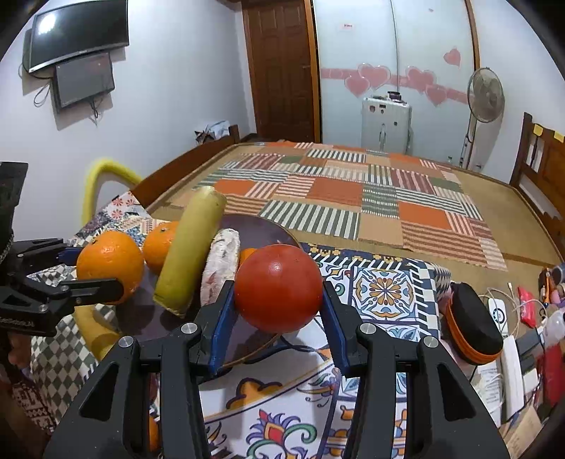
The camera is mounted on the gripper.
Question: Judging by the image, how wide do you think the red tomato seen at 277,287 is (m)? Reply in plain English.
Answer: About 0.043 m, judging by the image.

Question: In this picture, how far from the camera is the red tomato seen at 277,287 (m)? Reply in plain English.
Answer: The red tomato seen at 277,287 sits about 0.096 m away.

